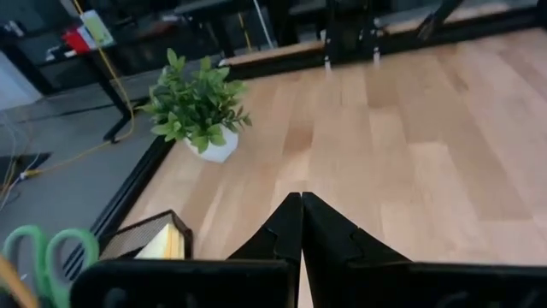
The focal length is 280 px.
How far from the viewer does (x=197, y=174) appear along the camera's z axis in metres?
0.474

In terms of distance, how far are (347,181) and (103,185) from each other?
7.466 ft

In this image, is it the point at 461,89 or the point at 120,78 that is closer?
the point at 461,89

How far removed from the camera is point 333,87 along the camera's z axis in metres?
0.567

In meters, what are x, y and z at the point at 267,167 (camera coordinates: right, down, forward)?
(-0.013, 0.016, 0.441)

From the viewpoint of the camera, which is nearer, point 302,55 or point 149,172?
point 149,172

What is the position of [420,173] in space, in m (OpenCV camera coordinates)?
(0.183, 0.021, 0.351)

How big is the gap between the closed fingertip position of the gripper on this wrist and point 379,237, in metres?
0.230

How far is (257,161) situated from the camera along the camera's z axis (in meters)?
0.459

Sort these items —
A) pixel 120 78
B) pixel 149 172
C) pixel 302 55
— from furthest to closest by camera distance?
pixel 120 78 > pixel 302 55 > pixel 149 172

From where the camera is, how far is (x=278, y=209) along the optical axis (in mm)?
87

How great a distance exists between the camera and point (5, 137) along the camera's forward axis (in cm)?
348.5

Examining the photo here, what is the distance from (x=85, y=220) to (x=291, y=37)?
6.017 feet

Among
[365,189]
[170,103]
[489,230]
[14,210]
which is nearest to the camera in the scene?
[489,230]

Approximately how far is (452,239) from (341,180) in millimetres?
144

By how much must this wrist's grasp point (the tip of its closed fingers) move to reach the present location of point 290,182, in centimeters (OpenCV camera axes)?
(1.0, 1.8, 29.3)

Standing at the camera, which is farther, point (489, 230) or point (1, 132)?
point (1, 132)

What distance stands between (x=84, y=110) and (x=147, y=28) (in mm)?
2117

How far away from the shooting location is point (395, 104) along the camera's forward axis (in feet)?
1.538

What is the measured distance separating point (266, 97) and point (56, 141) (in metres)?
3.370

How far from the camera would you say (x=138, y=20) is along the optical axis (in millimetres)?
2347

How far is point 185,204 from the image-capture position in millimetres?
428

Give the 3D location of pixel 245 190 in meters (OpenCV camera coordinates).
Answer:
(-0.046, 0.050, 0.416)

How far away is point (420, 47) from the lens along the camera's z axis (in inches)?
23.10

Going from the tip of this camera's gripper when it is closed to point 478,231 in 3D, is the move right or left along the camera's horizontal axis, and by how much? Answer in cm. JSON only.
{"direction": "right", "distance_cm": 19.5}

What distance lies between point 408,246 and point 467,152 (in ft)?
0.534

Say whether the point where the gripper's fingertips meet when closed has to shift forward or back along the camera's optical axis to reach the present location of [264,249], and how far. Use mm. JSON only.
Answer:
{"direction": "back", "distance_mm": 48}
